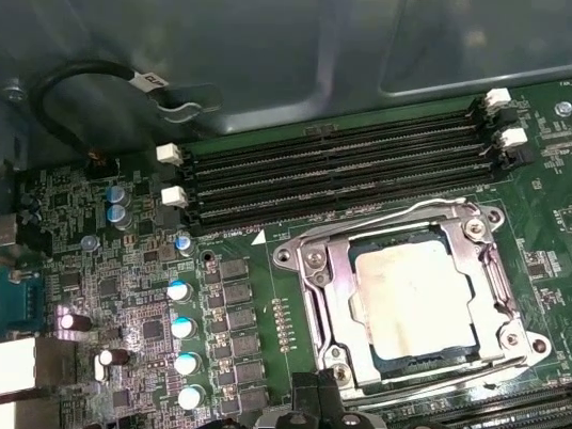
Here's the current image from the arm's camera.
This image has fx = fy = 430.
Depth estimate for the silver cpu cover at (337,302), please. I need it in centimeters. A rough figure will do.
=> 17 centimeters
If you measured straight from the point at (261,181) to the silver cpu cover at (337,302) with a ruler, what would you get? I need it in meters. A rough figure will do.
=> 0.06 meters
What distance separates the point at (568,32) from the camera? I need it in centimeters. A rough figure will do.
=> 18 centimeters
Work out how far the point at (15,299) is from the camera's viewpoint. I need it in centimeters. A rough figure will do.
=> 17 centimeters
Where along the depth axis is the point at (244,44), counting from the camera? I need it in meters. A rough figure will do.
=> 0.15 meters
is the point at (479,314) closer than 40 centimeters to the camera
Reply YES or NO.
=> YES
